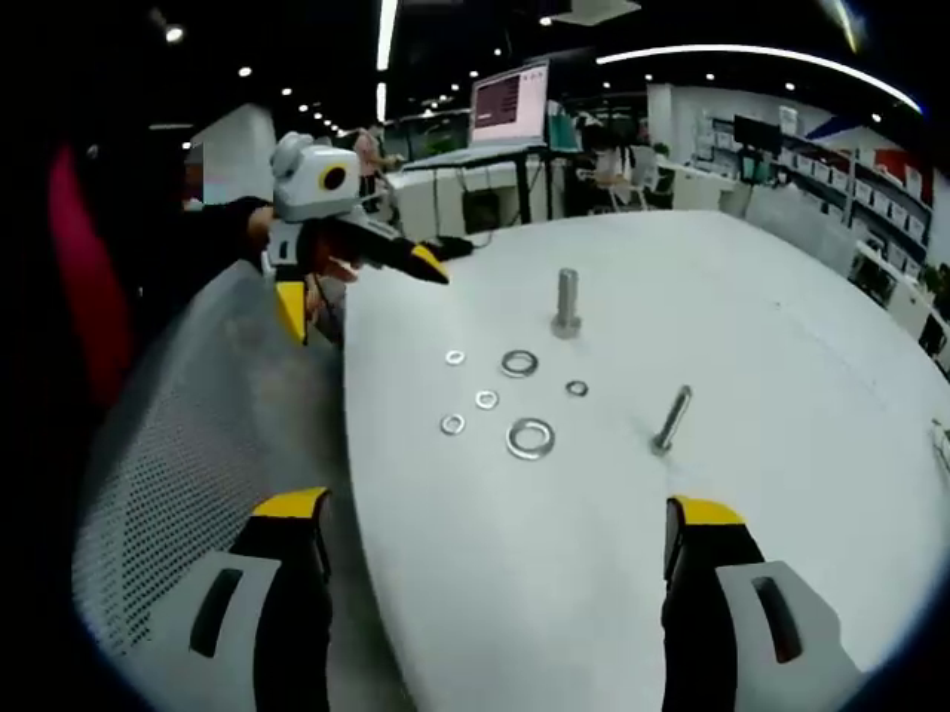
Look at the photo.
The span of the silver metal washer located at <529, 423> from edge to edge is 3.5 centimetres.
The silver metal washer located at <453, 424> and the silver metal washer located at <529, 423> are 5.9 centimetres apart.
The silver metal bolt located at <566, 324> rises 6.8 centimetres from the work surface.
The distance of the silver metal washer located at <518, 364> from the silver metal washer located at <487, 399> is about 5.2 centimetres.
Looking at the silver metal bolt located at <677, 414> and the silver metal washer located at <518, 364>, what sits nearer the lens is the silver metal bolt.
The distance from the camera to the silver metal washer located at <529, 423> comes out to 23.8 centimetres.
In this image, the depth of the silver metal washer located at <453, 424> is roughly 24.4 centimetres.
